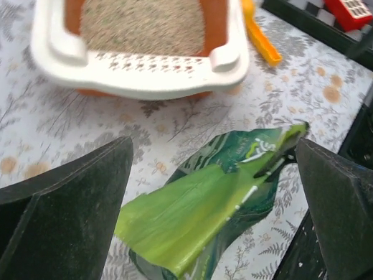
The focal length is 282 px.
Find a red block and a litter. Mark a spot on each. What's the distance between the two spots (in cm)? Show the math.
Red block: pixel (351, 4), depth ≈ 60.9 cm
Litter: pixel (140, 13), depth ≈ 49.5 cm
Difference in the image plane ≈ 43.1 cm
Depth difference = 60.9 - 49.5 = 11.4 cm
Straight-line distance = √(difference in the image plane² + depth difference²) = √(43.1² + 11.4²) = 44.6 cm
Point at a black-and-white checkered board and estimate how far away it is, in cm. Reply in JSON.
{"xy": [316, 4], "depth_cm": 63.1}
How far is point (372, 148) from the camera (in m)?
0.543
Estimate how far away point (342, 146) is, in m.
0.533
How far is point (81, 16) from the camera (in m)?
0.482
